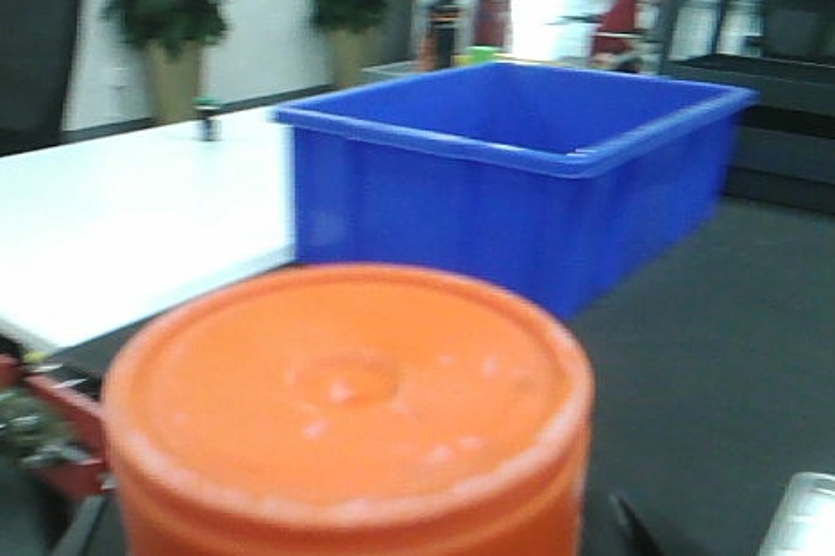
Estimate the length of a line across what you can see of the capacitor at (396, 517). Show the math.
Physical size ≈ 4.0 cm
Opposite edges: (122, 517), (581, 517)
Size in the image = 581 − 122 = 459 px
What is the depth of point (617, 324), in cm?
86.7
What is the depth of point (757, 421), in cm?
70.1
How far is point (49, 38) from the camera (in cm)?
193.9
